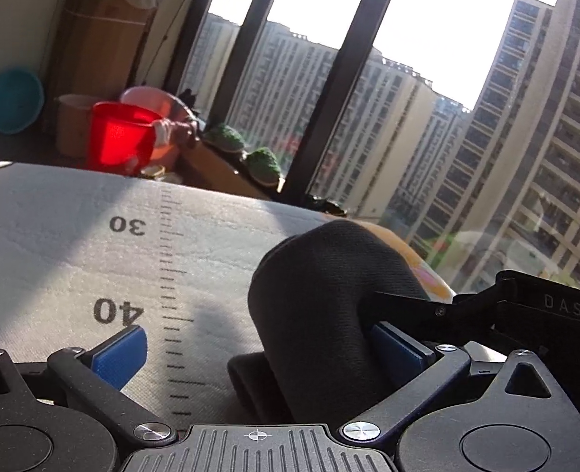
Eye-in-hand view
Input: Tell me the distance between the camera and the printed ruler scale at (17, 271). In centimetres, please.
Output: approximately 17.9 centimetres
Input: Tell me the distance between the camera and point (223, 274). In centimetres, please.
Output: approximately 27.5 centimetres
Input: Tell me the distance between the camera and point (507, 386). In centimetres, please.
Output: approximately 6.8 centimetres
Input: Tell me the distance between the camera and point (260, 112). In centimetres, please.
Output: approximately 160.8 centimetres
